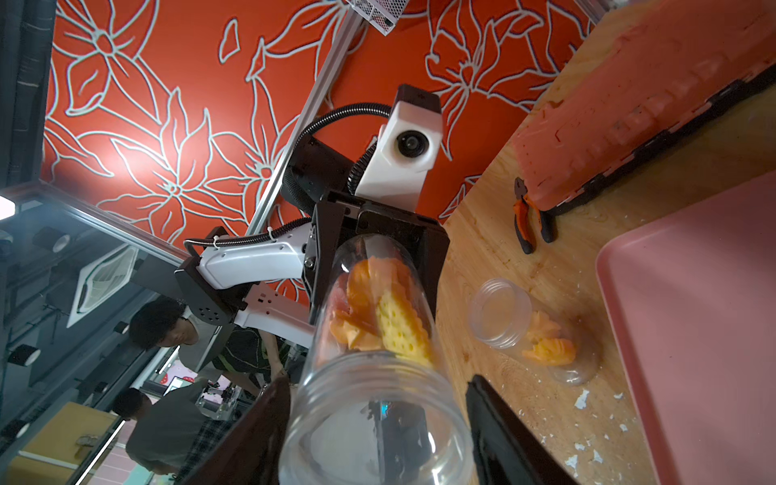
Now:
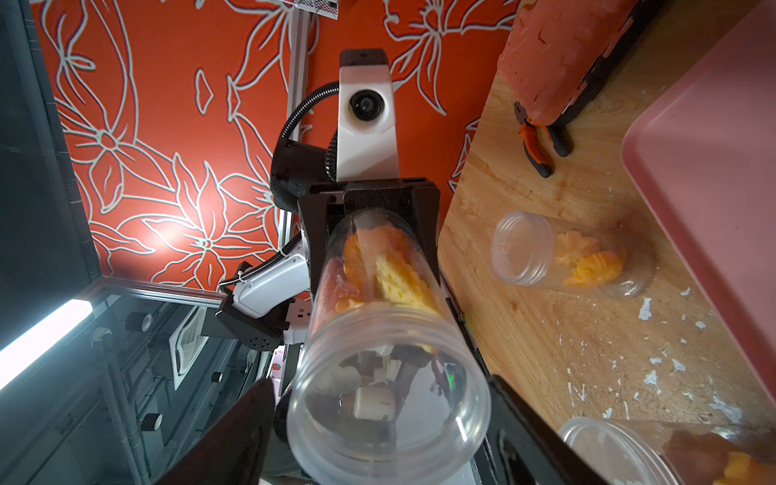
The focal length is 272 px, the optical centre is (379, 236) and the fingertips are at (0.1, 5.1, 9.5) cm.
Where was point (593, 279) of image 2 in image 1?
[548, 360]
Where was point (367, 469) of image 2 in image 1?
out of view
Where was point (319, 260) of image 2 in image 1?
[326, 272]
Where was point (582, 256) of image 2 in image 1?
[545, 336]
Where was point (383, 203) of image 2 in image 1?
[394, 232]
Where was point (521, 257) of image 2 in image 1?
[499, 322]
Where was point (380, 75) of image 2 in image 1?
[433, 123]
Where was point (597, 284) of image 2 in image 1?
[548, 364]
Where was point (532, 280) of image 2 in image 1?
[502, 345]
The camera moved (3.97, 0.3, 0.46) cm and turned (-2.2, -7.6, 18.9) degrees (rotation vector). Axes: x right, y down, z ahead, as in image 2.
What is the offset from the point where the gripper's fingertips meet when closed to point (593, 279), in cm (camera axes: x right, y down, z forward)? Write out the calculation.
In image 1: (548, 360)
Lens distortion: small, but non-square pixels can throw off triangulation
Estimated depth ≈ 24.9 cm
Right of the camera ≈ 19.6 cm
Down from the camera ≈ 3.7 cm
Offset = (right, down, depth) − fingertips = (19.6, 3.7, 24.9) − (0.1, 5.1, 9.5) = (19.5, -1.4, 15.4) cm
Between the fingers? no
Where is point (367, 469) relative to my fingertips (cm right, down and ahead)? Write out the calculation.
In image 1: out of view, so can't triangulate
Estimated depth ≈ 8.4 cm
Right of the camera ≈ -0.4 cm
Down from the camera ≈ 6.7 cm
Offset = (right, down, depth) − fingertips = (-0.4, 6.7, 8.4) − (0.1, 5.1, 9.5) = (-0.5, 1.6, -1.1) cm
Between the fingers? yes
